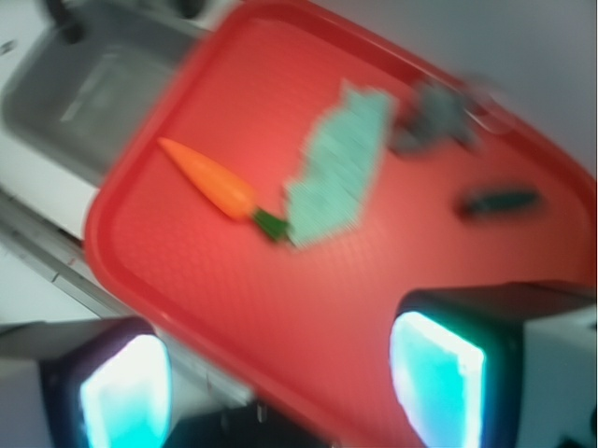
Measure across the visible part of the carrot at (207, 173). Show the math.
Physical size ≈ 12.3 cm
Edge pixels: (165, 138), (281, 237)
Size in pixels = √((281 - 165)² + (237 - 138)²) = 153 px
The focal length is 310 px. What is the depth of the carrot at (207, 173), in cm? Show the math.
Depth = focal length × physical size / size in pixels = 310 × 12.3 / 153 = 24.9 cm
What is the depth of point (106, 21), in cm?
27.5
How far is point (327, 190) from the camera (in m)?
0.243
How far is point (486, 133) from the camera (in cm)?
25.5
